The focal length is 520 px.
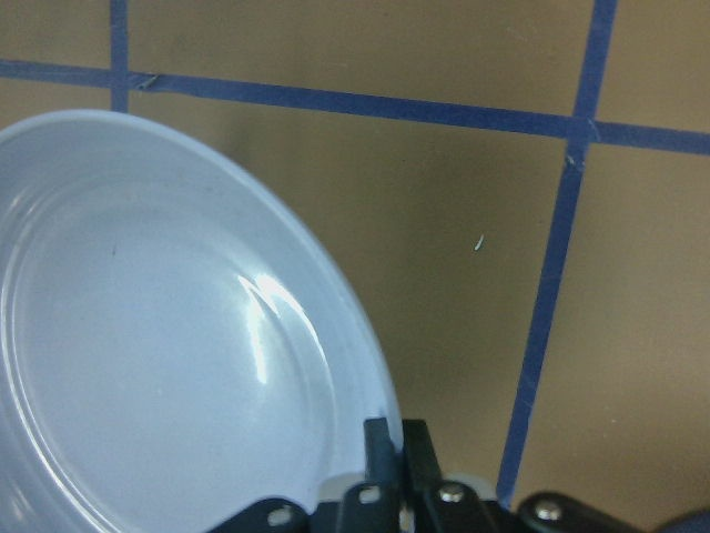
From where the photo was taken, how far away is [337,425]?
183mm

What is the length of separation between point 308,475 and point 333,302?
2.61 inches

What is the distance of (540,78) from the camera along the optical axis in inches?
9.44

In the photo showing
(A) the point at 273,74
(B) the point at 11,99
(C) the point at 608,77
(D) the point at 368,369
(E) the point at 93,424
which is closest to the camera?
(D) the point at 368,369

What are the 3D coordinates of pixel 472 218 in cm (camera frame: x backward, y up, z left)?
(-25.9, 2.4, -5.7)

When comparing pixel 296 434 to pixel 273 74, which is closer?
pixel 296 434

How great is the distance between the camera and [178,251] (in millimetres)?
179

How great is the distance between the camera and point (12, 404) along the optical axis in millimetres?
199

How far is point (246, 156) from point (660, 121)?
200mm

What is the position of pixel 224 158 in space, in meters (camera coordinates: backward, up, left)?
(-0.261, 0.055, 0.067)

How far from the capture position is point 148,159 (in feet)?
0.550

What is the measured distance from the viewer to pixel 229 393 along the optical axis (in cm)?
18.7

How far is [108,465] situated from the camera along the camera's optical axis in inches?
7.86

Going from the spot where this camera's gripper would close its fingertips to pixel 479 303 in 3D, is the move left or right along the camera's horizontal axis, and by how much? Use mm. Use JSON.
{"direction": "right", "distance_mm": 52}

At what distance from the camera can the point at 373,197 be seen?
265 millimetres

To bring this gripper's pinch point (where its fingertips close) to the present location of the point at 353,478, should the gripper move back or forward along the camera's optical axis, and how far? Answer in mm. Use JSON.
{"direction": "forward", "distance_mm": 22}

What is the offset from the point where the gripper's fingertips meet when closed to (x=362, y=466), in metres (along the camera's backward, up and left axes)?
(-0.025, -0.014, 0.010)

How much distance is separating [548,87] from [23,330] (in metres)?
0.244

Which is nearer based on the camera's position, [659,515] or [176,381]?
[176,381]

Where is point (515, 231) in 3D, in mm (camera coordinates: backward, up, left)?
(-256, 17, -78)

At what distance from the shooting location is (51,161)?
6.70 inches

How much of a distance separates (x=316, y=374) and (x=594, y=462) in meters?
0.179

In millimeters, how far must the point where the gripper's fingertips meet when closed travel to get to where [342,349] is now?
38

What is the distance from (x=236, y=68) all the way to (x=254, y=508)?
8.73 inches

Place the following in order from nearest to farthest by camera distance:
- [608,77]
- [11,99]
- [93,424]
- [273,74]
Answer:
[93,424], [608,77], [273,74], [11,99]

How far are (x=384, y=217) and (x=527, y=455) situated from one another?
0.494 feet

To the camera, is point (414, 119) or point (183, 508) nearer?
point (183, 508)
